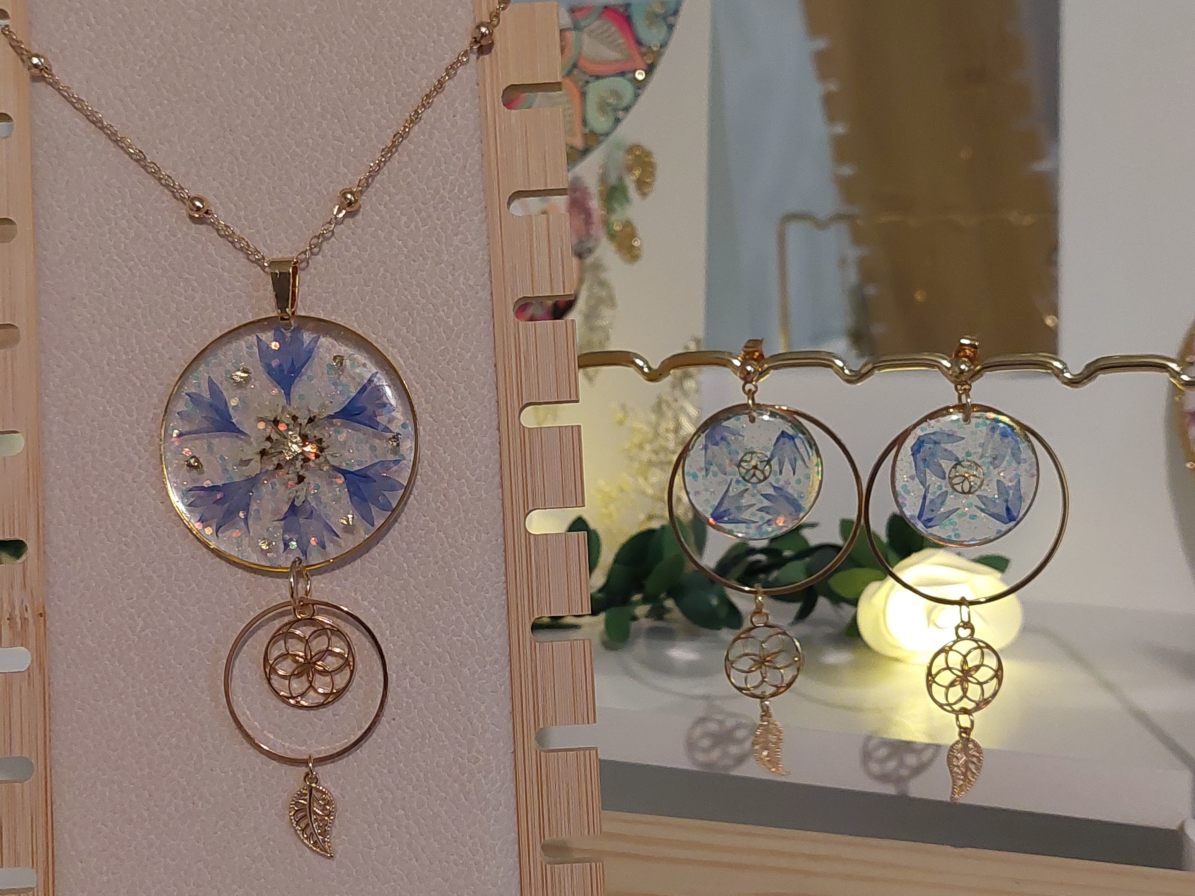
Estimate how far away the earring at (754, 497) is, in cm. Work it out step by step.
Opposite edges: (754, 340), (784, 771)
Physical size ≈ 7.5 cm
Size in the image = sqrt((784 - 754)^2 + (771 - 340)^2) = 432 px
Focal length ≈ 860 px
Depth = focal length * physical size / size in the image = 860 * 7.5 / 432 = 14.9 cm
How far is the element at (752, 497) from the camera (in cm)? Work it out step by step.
Opposite edges: (749, 343), (782, 772)
Physical size ≈ 7.5 cm
Size in the image = sqrt((782 - 749)^2 + (772 - 343)^2) = 430 px
Depth = focal length * physical size / size in the image = 860 * 7.5 / 430 = 15.0 cm
